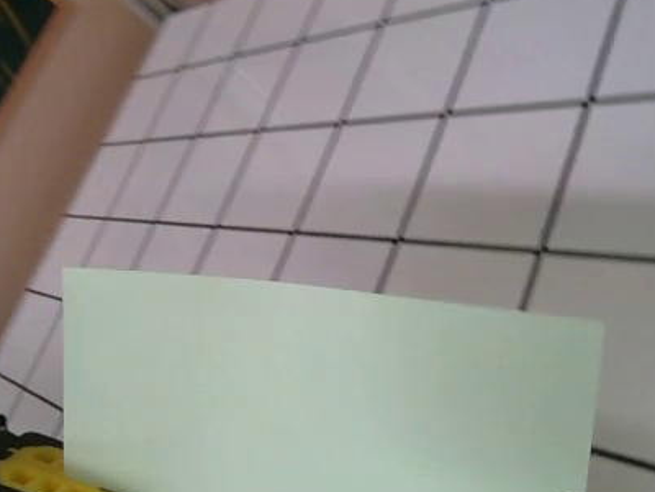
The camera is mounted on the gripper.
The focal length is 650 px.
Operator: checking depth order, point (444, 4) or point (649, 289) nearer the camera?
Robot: point (649, 289)
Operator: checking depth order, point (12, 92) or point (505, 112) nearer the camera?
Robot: point (505, 112)
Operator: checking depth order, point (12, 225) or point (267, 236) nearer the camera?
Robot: point (267, 236)
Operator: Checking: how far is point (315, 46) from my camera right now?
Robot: about 0.61 m
